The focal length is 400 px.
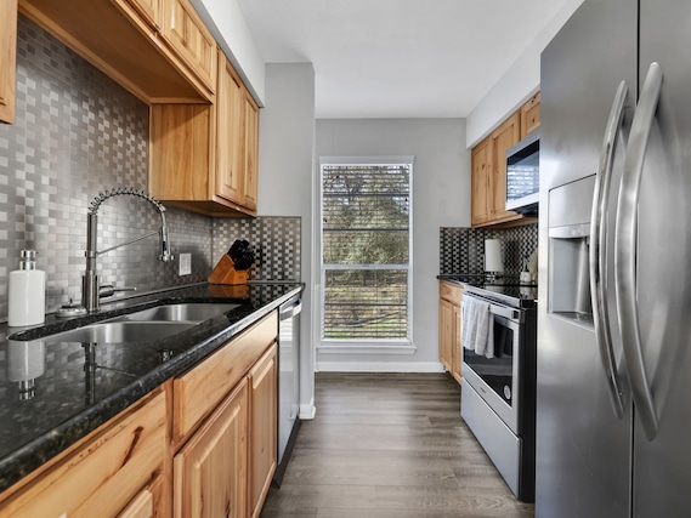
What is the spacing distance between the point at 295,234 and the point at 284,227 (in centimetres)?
9

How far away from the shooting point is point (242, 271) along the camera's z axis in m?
2.63

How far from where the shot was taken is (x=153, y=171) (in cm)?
208

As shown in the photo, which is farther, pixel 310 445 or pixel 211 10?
pixel 310 445

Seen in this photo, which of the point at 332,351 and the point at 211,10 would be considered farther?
the point at 332,351

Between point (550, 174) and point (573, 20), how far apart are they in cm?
46

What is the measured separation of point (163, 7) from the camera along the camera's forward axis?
144 centimetres

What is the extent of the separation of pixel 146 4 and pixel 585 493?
1979 mm

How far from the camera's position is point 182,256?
2407 millimetres

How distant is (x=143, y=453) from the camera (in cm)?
70

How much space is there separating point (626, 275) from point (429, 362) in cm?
322

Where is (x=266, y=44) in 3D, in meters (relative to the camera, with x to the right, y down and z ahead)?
(-0.51, -1.40, 2.61)

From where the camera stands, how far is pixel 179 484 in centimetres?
84

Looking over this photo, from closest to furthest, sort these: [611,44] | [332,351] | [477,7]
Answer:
[611,44] < [477,7] < [332,351]

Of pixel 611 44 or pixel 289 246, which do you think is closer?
pixel 611 44

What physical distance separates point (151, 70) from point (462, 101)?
2.68 m

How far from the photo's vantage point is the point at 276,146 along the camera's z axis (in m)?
2.84

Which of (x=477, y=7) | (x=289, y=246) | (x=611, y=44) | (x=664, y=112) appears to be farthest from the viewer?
(x=289, y=246)

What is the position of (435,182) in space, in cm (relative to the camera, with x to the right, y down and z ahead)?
(88, -75, 392)

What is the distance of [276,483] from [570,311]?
1.52m

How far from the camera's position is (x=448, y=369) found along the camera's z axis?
3.59m

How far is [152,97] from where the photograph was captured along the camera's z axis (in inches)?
79.2

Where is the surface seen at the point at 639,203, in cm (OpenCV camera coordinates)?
(64, -12, 86)
